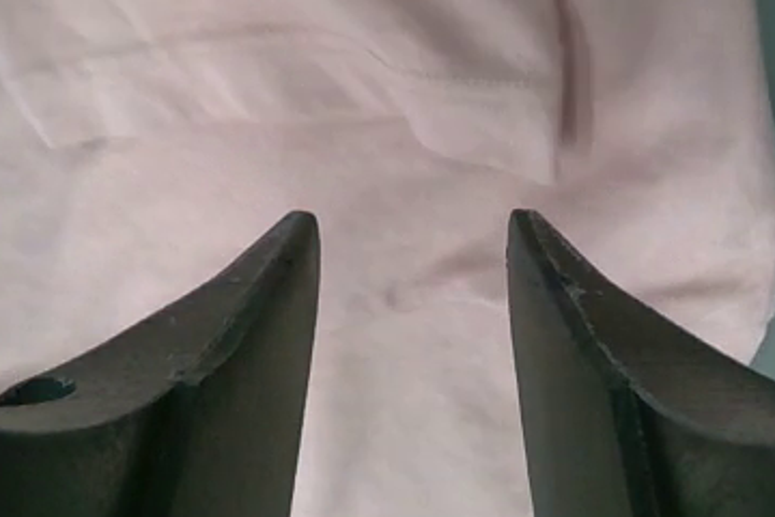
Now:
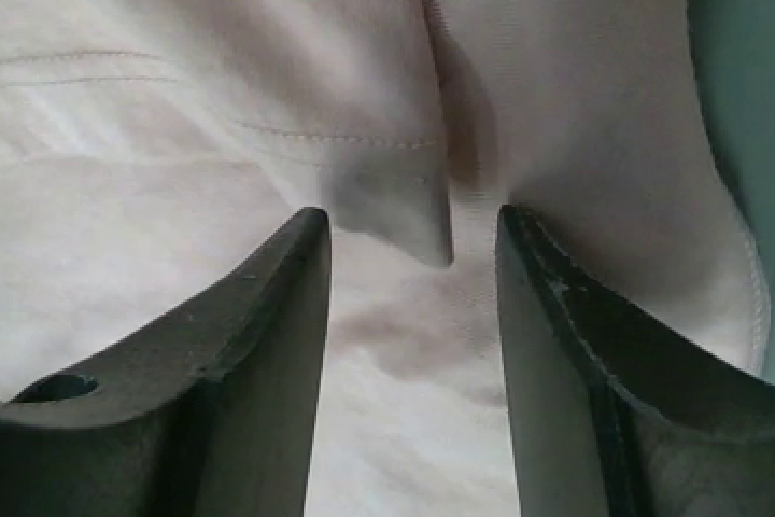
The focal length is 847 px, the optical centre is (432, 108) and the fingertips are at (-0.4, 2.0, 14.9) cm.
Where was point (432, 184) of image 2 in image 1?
[552, 115]
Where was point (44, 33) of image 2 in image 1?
[228, 13]
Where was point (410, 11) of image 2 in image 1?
out of view
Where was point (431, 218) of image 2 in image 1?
[549, 143]
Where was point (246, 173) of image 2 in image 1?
[377, 128]
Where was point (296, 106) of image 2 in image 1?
[448, 57]
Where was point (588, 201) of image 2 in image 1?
[666, 130]
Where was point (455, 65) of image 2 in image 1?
[573, 25]
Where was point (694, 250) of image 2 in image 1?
[743, 169]
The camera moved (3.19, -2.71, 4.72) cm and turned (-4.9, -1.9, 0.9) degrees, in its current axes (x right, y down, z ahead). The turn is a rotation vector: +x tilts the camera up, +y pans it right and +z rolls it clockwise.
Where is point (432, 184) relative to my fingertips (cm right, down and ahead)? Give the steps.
In image 1: (552, 115)
Lens distortion: small
Corrected for the turn = (552, 115) rotated by (4.9, 1.9, -0.9) degrees = (581, 40)
Parallax in x = 581 - 432 = 149 px
Pixels from centre = 581 - 432 = 149 px
Depth = (focal length * move right - pixels from centre * move ahead) / parallax = (847 * 3.19 - 149 * 4.72) / 149 = (2701.93 - 703.28) / 149 = 1998.65 / 149 = 13.4 cm
Right of the camera = (x - centre x) * depth / focal length = (432 - 432) * 13.4 / 847 = 0.0 cm
Down from the camera = (y - centre y) * depth / focal length = (184 - 108) * 13.4 / 847 = 1.2 cm
From the fingertips = (right, down, depth) - fingertips = (0.0, 1.2, 13.4) - (-0.4, 2.0, 14.9) = (0.4, -0.8, -1.5) cm
Would the fingertips close on that exact spot? maybe
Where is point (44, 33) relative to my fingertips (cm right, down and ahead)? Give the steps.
In image 1: (228, 13)
Lens distortion: small
Corrected for the turn = (228, 13) rotated by (4.9, 1.9, -0.9) degrees = (253, -57)
Parallax in x = 253 - 44 = 209 px
Pixels from centre = 253 - 432 = -179 px
Depth = (focal length * move right - pixels from centre * move ahead) / parallax = (847 * 3.19 - (-179) * 4.72) / 209 = (2701.93 - (-844.88)) / 209 = 3546.81 / 209 = 17.0 cm
Right of the camera = (x - centre x) * depth / focal length = (44 - 432) * 17.0 / 847 = -7.8 cm
Down from the camera = (y - centre y) * depth / focal length = (33 - 108) * 17.0 / 847 = -1.5 cm
From the fingertips = (right, down, depth) - fingertips = (-7.8, -1.5, 17.0) - (-0.4, 2.0, 14.9) = (-7.4, -3.5, 2.1) cm
Would the fingertips close on that exact spot? no
